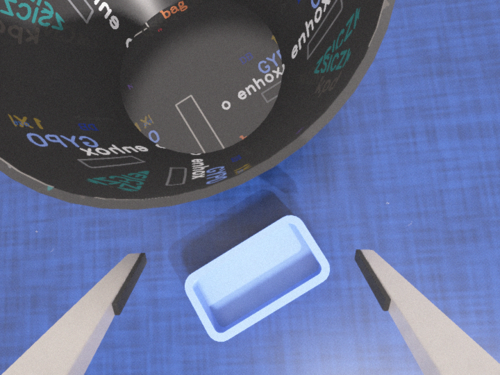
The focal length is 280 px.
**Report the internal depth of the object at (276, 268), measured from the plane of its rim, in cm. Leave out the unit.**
0.9

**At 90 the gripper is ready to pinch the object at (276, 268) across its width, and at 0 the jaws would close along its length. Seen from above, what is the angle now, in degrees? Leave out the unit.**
30

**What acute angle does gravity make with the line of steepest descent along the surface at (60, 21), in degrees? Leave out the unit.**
28

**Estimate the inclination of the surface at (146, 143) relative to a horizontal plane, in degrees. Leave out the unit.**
57

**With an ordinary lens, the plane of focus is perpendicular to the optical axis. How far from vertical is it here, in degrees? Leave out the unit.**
81

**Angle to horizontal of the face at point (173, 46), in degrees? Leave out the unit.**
0

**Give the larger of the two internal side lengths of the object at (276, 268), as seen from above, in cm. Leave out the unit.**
6.3

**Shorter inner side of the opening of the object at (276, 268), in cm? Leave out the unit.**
2.9

